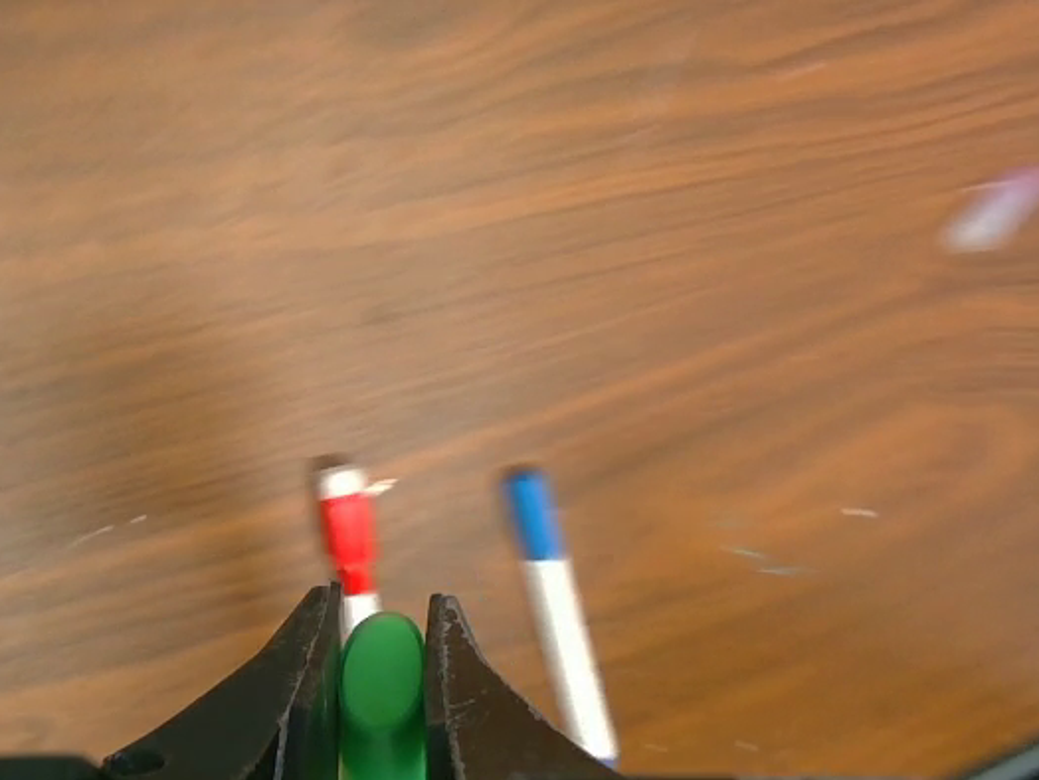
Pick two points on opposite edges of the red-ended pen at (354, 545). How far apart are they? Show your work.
Actual size ≈ 1.5 cm
Opposite edges: (326, 550), (375, 543)
Apparent size = sqrt((375 - 326)^2 + (550 - 543)^2) = 49 px
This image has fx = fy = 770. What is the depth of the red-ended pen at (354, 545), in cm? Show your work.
Distance = focal length * actual size / apparent size = 770 * 1.5 / 49 = 23.6 cm
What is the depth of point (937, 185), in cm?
29.6
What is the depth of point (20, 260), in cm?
20.1
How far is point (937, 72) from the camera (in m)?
0.284
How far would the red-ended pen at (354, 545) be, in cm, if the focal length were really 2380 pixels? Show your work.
Distance = focal length * actual size / apparent size = 2380 * 1.5 / 49 = 72.9 cm
